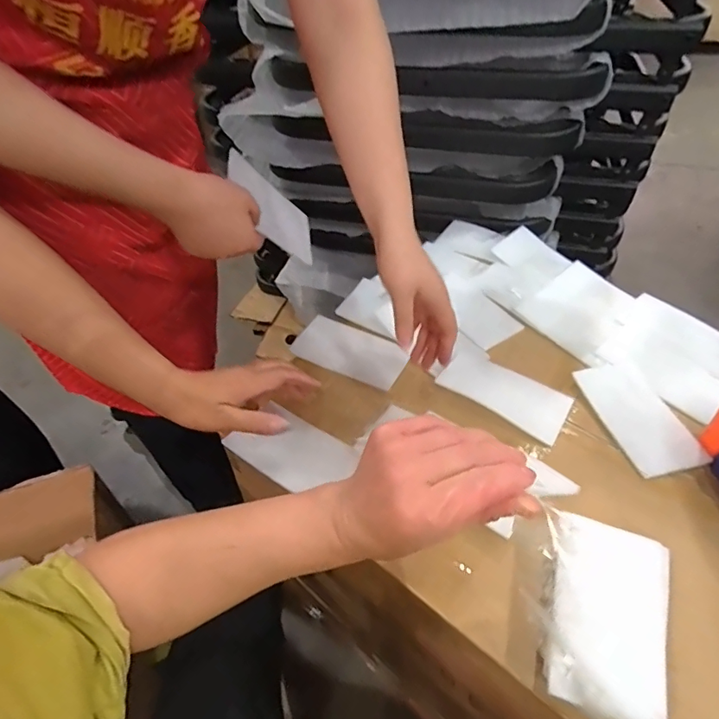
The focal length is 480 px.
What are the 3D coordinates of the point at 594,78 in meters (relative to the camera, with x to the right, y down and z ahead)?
(0.357, -0.428, 0.734)

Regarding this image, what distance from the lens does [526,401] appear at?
1.843 ft

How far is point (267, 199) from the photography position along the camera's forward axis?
1.871ft

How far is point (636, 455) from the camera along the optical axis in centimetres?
51.0

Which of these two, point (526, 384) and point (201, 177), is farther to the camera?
point (526, 384)

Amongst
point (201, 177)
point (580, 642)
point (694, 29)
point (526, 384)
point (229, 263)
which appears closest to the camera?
point (580, 642)

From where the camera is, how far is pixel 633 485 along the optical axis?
49.1 centimetres

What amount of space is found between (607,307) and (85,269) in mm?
680

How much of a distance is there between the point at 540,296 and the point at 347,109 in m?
0.376

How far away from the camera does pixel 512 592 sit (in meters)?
0.394

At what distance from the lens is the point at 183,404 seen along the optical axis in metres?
0.427

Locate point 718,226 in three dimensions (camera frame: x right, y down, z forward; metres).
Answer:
(1.480, -0.547, 1.986)

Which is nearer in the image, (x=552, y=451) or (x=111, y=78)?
(x=111, y=78)

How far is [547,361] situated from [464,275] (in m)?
0.195

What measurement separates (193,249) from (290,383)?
0.533 feet

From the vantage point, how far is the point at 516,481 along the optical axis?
0.257 m

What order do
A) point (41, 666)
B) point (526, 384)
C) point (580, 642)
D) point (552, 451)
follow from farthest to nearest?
point (526, 384), point (552, 451), point (580, 642), point (41, 666)

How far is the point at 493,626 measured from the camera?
390mm

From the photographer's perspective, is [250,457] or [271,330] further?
[271,330]

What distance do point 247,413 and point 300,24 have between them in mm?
381

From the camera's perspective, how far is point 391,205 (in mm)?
470

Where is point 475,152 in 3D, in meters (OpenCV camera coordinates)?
(0.204, -0.364, 0.848)

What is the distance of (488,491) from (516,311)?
468mm
